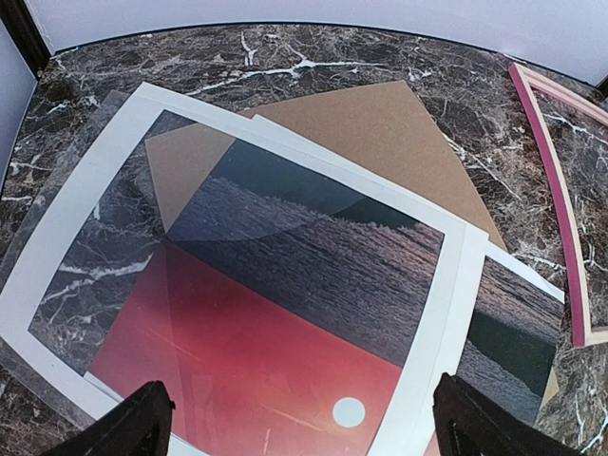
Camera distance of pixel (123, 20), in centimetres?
~34.3 centimetres

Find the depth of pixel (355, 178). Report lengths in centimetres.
~29.7 centimetres

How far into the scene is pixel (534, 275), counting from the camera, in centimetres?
~28.4 centimetres

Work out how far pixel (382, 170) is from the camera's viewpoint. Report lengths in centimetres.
~30.4 centimetres

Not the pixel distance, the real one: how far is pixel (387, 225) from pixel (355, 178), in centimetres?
~5.3 centimetres

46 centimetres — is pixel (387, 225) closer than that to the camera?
yes

